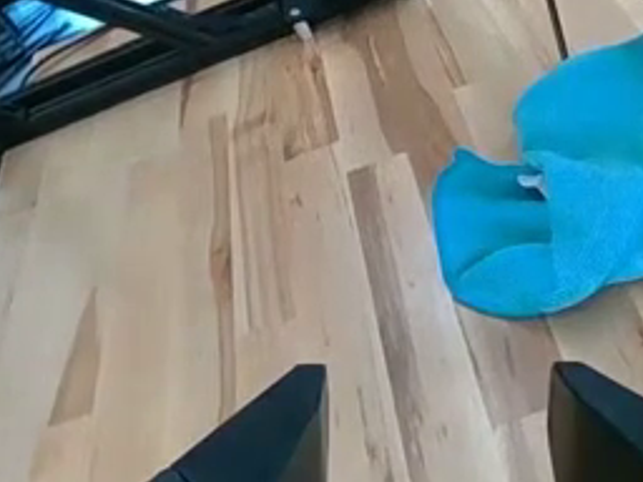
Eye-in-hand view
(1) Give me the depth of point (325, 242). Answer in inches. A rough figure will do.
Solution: 21 in.
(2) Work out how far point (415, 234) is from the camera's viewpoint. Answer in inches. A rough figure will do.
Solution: 20 in.
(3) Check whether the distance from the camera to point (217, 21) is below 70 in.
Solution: Yes.
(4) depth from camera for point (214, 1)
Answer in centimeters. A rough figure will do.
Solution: 83 cm.
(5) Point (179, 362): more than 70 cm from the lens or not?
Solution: No.
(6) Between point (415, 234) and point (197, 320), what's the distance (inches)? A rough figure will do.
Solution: 6 in.
